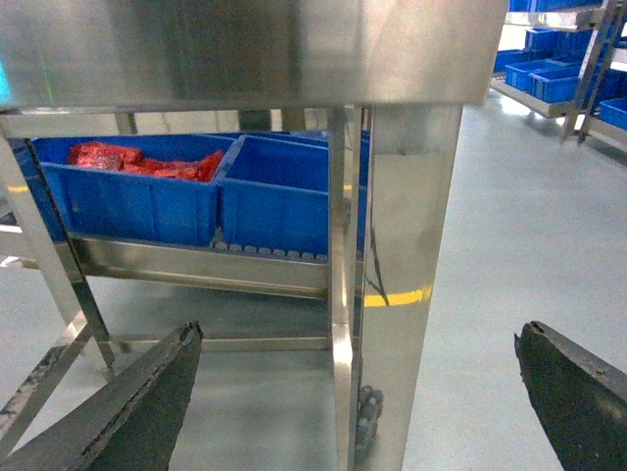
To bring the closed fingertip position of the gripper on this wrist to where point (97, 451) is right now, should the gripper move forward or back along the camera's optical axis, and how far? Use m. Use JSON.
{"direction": "back", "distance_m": 0.037}

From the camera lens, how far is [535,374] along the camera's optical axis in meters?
0.092

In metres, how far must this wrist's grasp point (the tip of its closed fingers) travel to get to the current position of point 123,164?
1.141

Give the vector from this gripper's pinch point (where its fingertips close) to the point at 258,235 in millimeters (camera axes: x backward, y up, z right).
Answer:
(-850, 46, -164)

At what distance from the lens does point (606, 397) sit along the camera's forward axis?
0.232 ft

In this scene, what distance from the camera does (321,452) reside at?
31.77 inches

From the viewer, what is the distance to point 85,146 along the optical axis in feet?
3.536

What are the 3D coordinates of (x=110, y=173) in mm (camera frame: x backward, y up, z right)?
(-841, 154, -458)

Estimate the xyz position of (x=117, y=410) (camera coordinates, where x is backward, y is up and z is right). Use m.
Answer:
(-0.070, -0.030, -0.037)

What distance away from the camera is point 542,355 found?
8.9cm

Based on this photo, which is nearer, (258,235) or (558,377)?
(558,377)

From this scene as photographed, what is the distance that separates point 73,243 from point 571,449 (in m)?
1.016

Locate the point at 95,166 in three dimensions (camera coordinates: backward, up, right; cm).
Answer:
(-102.9, 20.7, -60.0)

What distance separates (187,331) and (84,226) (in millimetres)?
985

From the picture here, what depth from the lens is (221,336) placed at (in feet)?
3.283

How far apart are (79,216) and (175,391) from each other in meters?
0.985

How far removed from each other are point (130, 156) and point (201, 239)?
1.223ft

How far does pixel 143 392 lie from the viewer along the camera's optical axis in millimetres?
76

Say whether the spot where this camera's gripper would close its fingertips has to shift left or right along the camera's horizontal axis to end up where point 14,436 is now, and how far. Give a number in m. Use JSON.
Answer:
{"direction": "left", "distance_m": 0.529}

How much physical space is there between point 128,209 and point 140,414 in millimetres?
925

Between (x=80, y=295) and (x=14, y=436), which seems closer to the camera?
(x=14, y=436)

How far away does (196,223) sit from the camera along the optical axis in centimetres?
92.0

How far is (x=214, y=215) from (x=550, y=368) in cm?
90.1

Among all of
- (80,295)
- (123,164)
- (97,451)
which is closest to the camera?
(97,451)

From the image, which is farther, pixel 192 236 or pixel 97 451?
pixel 192 236

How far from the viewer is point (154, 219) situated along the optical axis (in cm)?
91.2

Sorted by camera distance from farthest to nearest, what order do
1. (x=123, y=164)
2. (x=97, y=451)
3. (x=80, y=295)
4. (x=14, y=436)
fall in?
(x=123, y=164)
(x=80, y=295)
(x=14, y=436)
(x=97, y=451)
